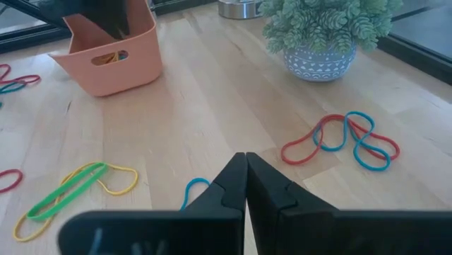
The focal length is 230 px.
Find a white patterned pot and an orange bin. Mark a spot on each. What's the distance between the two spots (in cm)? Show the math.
White patterned pot: pixel (322, 66), depth ~ 28.5 cm
Orange bin: pixel (106, 78), depth ~ 32.4 cm
Offset across the image ~ 28.9 cm
Depth offset = 32.4 - 28.5 = 3.9 cm
Distance = sqrt(offset across the image**2 + depth offset**2) = sqrt(28.9**2 + 3.9**2) = 29.2 cm
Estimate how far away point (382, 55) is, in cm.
35.3
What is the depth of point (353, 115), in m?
0.27
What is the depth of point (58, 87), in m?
0.39
